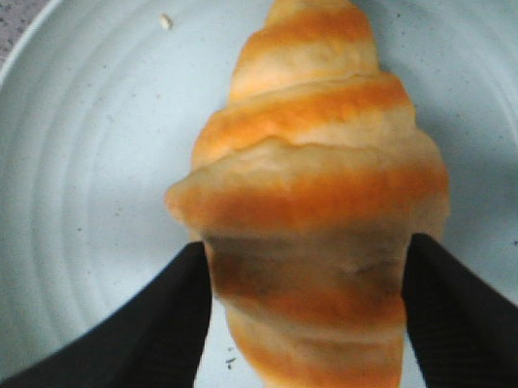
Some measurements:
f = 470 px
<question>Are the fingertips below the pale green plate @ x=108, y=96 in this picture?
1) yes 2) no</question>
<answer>1</answer>
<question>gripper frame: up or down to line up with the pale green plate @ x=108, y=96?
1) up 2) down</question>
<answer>1</answer>
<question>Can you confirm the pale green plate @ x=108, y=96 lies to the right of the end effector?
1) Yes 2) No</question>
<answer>2</answer>
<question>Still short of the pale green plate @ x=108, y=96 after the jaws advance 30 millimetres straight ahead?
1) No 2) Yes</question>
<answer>2</answer>
